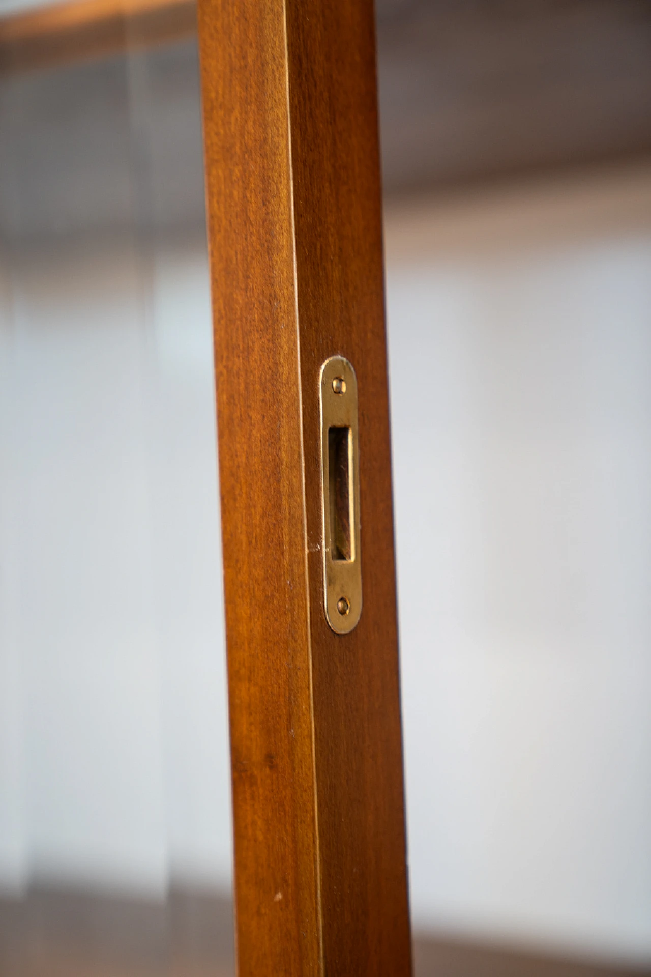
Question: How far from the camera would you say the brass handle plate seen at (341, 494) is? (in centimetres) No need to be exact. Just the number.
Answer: 33

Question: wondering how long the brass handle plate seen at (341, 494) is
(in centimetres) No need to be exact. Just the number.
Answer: 7

